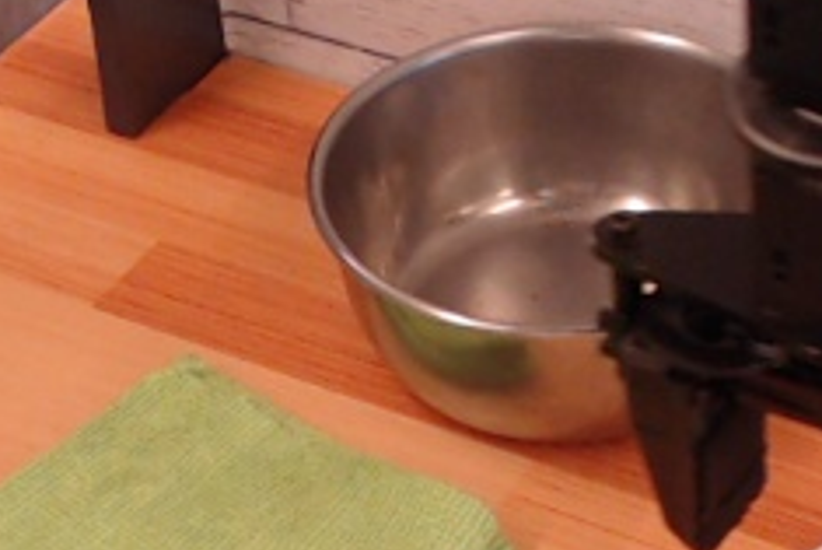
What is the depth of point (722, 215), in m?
0.387
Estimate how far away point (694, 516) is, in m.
0.408
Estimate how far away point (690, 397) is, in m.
0.387
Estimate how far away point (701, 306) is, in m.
0.387
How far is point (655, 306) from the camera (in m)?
0.388
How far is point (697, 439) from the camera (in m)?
0.396
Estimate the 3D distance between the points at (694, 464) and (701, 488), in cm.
0.8
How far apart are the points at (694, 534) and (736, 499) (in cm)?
1.5
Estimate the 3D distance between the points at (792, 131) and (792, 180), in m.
0.014
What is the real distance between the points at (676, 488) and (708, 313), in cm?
3.5
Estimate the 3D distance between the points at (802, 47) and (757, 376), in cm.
7.8
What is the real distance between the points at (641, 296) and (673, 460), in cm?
3.1
